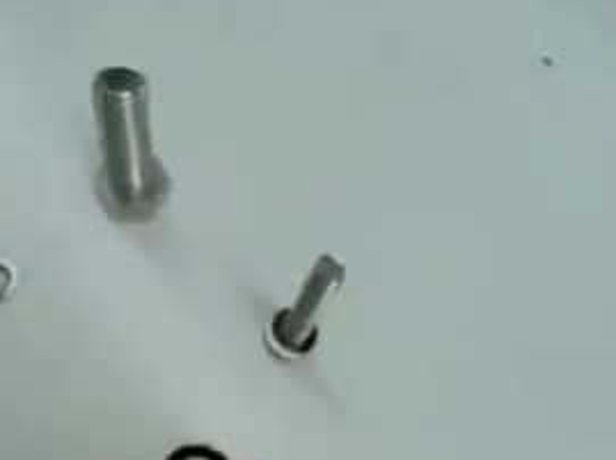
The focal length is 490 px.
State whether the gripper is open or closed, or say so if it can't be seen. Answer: The gripper isn't visible in this photo, so its state can't be told.
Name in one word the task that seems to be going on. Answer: Assembly
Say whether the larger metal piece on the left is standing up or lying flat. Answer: It is standing upright.
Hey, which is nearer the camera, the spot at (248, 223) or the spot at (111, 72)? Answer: the spot at (111, 72)
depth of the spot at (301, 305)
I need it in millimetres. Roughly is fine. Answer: Around 154 mm.
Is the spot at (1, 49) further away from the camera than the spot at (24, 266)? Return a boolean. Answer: True
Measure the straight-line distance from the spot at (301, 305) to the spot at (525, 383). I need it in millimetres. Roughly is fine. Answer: ~123 mm
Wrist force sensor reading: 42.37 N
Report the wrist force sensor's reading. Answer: 42.37 N
